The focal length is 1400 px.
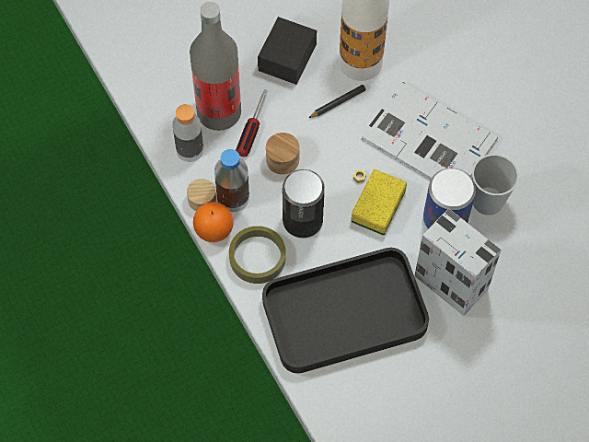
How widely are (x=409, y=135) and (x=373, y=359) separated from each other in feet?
1.31

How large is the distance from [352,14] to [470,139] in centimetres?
30.0

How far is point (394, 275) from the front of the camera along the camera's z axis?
88.19 inches

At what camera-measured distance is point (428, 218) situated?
2248mm

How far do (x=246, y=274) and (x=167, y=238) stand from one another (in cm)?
93.3

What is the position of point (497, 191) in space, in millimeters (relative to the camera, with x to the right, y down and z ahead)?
(335, -49, 2306)

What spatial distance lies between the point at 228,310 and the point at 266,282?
2.706 ft

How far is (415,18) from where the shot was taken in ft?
8.06

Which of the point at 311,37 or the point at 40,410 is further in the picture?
the point at 40,410

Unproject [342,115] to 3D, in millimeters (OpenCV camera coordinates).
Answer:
(82, -179, 2372)

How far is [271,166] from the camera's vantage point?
230.9 centimetres

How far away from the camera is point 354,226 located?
228.2 centimetres

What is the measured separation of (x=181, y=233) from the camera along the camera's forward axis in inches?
123.27

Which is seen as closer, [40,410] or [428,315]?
[428,315]

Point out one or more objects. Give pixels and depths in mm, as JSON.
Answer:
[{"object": "marker", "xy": [338, 101], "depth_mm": 2371}, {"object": "bottle", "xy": [232, 180], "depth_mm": 2201}]

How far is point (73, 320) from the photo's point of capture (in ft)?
9.97

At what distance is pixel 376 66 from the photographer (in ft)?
7.81

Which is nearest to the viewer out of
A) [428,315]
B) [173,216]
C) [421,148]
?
[428,315]
